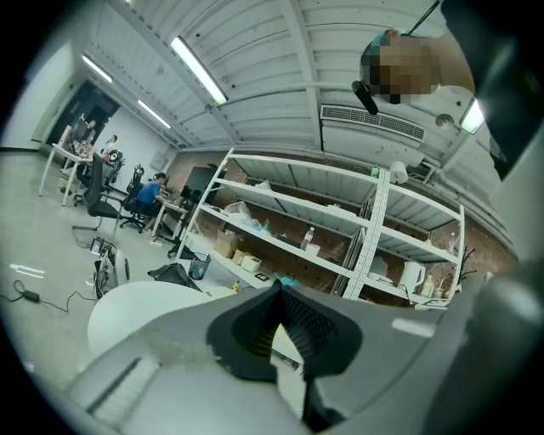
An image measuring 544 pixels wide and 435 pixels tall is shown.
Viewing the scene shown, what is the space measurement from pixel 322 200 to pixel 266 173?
0.89m

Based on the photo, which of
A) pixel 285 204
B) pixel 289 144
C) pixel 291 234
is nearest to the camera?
pixel 285 204

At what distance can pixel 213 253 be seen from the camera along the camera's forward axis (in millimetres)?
1272

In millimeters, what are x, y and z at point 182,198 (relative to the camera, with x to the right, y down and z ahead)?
(-1955, -452, 2344)

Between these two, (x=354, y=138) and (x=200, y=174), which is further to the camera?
(x=200, y=174)

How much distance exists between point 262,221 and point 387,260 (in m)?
1.72

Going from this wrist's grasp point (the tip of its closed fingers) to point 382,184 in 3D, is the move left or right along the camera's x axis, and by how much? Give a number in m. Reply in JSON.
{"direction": "right", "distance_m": 0.921}

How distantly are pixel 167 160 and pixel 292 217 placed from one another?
5211 mm

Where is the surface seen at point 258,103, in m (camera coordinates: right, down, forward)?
(-0.263, -1.902, 1.652)

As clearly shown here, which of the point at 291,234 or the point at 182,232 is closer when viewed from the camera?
the point at 291,234

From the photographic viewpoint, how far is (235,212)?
4.853ft

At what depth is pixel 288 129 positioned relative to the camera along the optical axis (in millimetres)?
2007

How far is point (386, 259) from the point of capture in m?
1.19

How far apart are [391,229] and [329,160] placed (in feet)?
4.72

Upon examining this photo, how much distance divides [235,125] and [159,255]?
2.85m

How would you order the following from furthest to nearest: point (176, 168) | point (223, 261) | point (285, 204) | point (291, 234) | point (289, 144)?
point (176, 168)
point (289, 144)
point (291, 234)
point (285, 204)
point (223, 261)

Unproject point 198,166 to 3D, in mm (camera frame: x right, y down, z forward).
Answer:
(-2084, -1466, 3041)

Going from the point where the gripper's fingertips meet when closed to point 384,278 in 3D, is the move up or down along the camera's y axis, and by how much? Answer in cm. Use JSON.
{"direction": "down", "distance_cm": 40.1}

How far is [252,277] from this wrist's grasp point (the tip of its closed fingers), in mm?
1129

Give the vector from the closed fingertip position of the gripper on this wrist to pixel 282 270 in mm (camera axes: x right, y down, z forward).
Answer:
(91, 612, 1495)

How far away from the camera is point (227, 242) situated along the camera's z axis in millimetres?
1303

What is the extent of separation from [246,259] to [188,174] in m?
3.33

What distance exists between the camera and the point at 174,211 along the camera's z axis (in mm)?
2702

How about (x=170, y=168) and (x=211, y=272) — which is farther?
(x=170, y=168)

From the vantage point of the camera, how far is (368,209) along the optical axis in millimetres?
1394

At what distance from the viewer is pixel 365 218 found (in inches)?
54.44

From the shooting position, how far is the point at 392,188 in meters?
0.86
